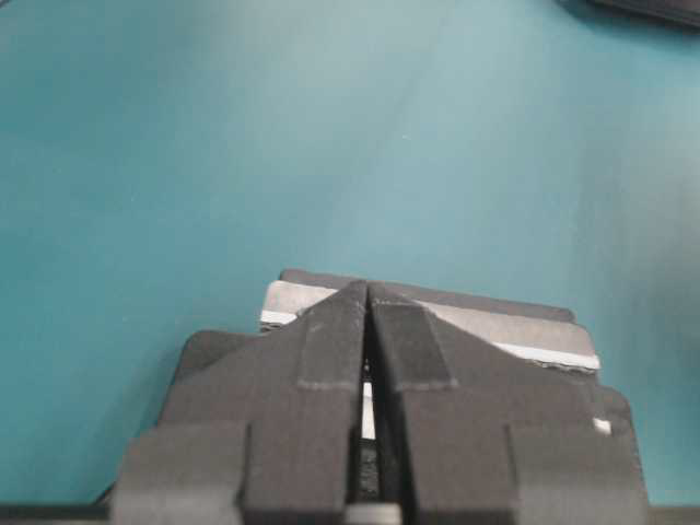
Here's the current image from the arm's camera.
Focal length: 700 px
1. From this vantage point, how far off is the point at (259, 174) in centimeters? Format: JSON
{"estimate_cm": 34.0}
2. Is distance camera to the point at (417, 380) smaller than 20 cm? Format: JSON
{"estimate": true}
3. Which has the lower depth value, the point at (623, 186) or the point at (273, 488)? Format: JSON
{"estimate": "point at (273, 488)"}
4. Between the point at (631, 195) and the point at (105, 325), which is at greater depth? Format: JSON
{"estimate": "point at (631, 195)"}
5. Report the depth value at the point at (643, 428). Report lengths in centimeters. Format: JSON
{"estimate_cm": 26.5}
